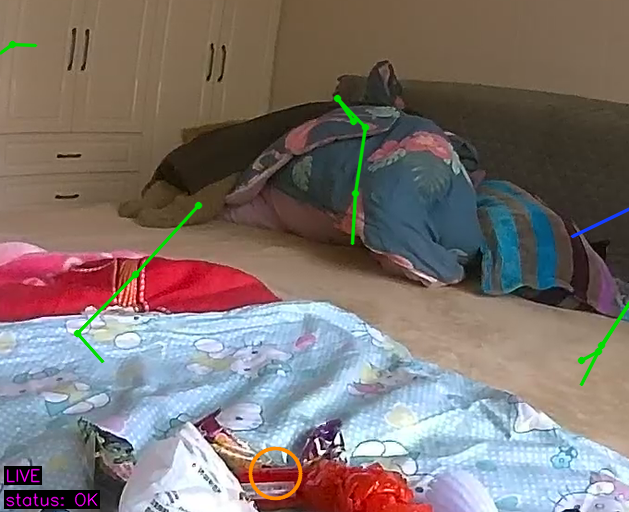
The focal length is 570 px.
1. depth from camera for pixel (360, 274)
4.2 feet
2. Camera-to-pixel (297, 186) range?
5.2 feet
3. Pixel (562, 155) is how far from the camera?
5.8 feet
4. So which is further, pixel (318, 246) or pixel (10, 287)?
pixel (318, 246)
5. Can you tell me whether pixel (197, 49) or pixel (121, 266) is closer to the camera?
pixel (121, 266)
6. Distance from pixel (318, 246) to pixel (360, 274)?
1.0 feet
